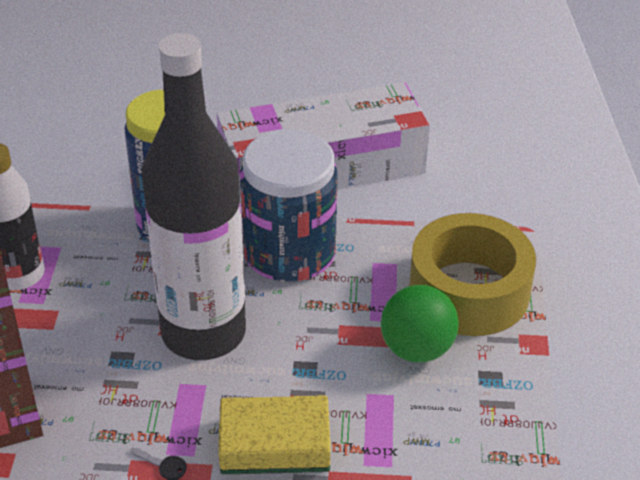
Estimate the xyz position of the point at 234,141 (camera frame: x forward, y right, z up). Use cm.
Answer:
(118.5, -8.3, 9.5)

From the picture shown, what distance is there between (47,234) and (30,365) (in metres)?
0.167

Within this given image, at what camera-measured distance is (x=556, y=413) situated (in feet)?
3.364

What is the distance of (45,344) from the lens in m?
1.077

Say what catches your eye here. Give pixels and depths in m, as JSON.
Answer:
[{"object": "key", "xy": [165, 464], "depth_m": 0.979}, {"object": "sponge", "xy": [274, 435], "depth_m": 0.970}]

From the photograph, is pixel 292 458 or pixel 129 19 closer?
pixel 292 458

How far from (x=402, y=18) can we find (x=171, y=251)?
0.594m

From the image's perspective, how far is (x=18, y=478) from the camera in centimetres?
97.3

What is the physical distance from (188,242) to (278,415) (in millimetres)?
157

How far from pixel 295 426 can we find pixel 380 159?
344mm

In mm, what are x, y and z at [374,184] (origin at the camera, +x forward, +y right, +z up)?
(1239, 55, 56)

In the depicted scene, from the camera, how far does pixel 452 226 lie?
3.681ft

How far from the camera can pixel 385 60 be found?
4.585 ft

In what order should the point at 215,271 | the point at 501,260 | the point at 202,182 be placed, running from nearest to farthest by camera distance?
the point at 202,182 < the point at 215,271 < the point at 501,260

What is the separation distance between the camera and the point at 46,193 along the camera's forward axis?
48.22 inches

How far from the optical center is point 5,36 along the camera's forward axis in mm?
1427

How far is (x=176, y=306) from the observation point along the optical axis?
1.024 m

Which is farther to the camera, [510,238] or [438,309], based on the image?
[510,238]
